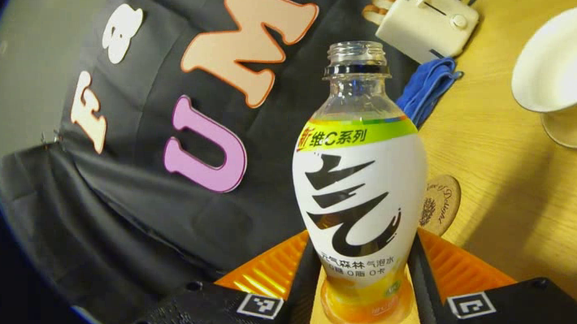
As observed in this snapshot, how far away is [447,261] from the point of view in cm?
9.4

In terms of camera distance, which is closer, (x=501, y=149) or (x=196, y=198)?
(x=501, y=149)

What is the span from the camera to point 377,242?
0.323ft

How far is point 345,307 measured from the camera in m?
0.129

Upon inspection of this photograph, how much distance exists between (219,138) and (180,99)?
0.622 ft

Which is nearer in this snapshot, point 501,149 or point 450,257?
point 450,257

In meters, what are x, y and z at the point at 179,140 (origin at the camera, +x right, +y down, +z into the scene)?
(-0.358, -0.064, 0.790)

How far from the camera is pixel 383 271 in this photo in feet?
0.350

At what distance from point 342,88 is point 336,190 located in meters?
0.048

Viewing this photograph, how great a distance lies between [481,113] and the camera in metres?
0.226

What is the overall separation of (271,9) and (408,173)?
73.1 centimetres

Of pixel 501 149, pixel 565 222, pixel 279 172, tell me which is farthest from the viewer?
pixel 279 172

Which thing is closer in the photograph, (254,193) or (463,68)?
(463,68)

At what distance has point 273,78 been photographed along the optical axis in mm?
675

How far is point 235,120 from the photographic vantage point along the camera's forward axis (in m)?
0.729

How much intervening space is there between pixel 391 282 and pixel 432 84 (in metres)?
0.388

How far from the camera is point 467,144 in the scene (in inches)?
9.01

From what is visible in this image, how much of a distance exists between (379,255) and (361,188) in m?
0.039

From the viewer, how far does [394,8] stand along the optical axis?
0.340 m

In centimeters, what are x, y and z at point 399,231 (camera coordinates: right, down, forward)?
(4.4, 3.5, 9.8)

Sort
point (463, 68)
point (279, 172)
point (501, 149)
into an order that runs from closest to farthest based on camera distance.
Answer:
point (501, 149), point (463, 68), point (279, 172)

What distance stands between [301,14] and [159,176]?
73.3cm

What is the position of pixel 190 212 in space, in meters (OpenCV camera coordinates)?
(-0.328, 0.192, 0.802)
